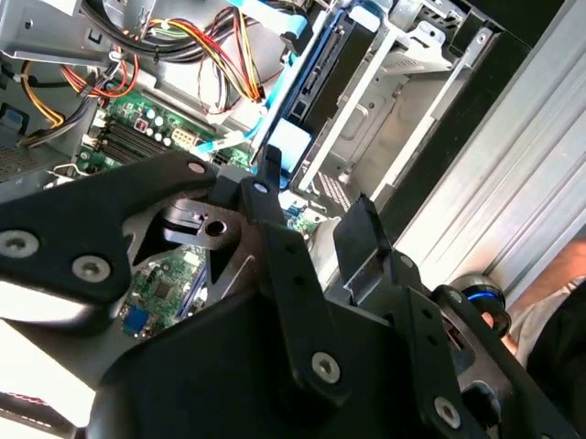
With pixel (51, 240) as zero, what's the depth of pixel (580, 130), in cm? Number only. 30.9
What depth does the camera see pixel (327, 369) at, in cm? Number only. 6.5
Based on this photo, what's the distance between pixel (365, 393) and pixel (580, 130), in cm? Number only. 43.7
Pixel (24, 47) is how far from the camera, in cm? Number only. 21.2
Depth to pixel (365, 393), please. Answer in cm. Number only. 7.2
I want to know how far pixel (180, 422) is from the camera. Answer in cm. Number only. 5.3
Calculate the distance from pixel (51, 240) to pixel (327, 369). Answer in cm. Number only. 5.6
Say how far pixel (24, 47) is from pixel (180, 422). Answer in cm. Number only. 25.1
